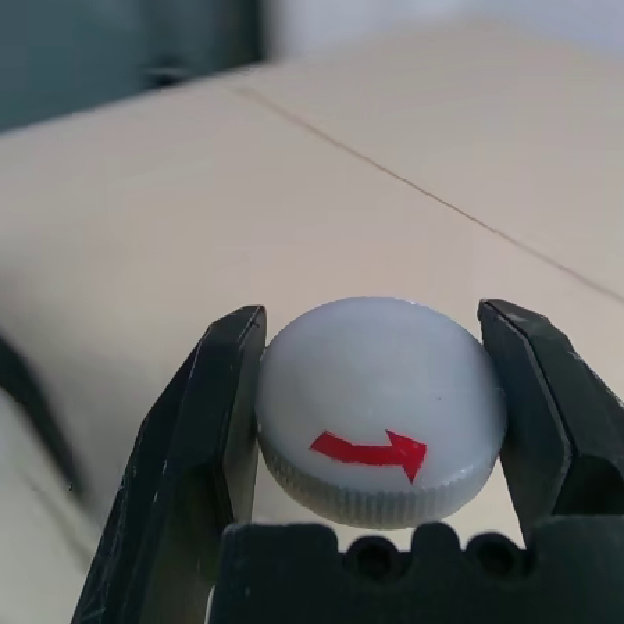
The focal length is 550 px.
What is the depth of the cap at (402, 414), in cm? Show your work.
True span ≈ 4.9 cm
Endpoints: (256, 414), (505, 414)
Span in pixels = 505 − 256 = 249 px
Distance from the camera = focal length × true span ÷ span in pixels = 550 × 4.9 ÷ 249 = 10.8 cm
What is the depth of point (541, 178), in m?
0.627
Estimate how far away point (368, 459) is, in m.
0.100
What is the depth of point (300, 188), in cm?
59.9
